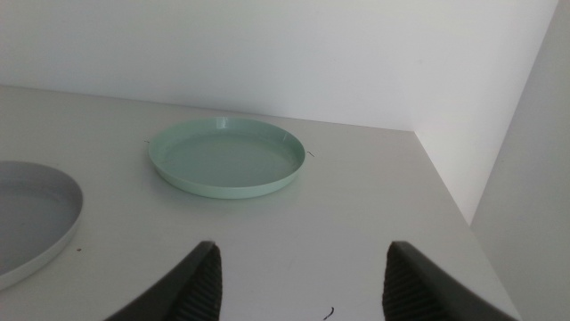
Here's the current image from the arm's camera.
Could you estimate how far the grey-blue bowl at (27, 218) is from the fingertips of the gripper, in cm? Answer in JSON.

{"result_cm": 33.9}

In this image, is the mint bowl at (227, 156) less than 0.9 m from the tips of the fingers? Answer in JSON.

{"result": true}

